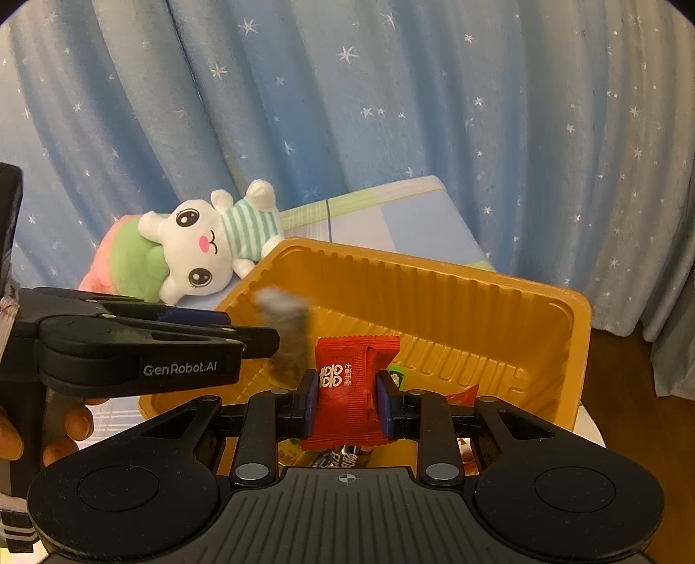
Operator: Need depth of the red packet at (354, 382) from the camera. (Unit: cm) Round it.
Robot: Estimated at 14 centimetres.
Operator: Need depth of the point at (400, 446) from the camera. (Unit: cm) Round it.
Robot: Estimated at 21 centimetres.
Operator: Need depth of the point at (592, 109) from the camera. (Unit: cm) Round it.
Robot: Estimated at 38 centimetres.
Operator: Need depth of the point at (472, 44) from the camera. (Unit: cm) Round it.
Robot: Estimated at 40 centimetres.
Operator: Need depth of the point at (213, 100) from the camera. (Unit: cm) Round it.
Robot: Estimated at 42 centimetres.
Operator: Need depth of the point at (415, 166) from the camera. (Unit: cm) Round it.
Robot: Estimated at 51 centimetres.
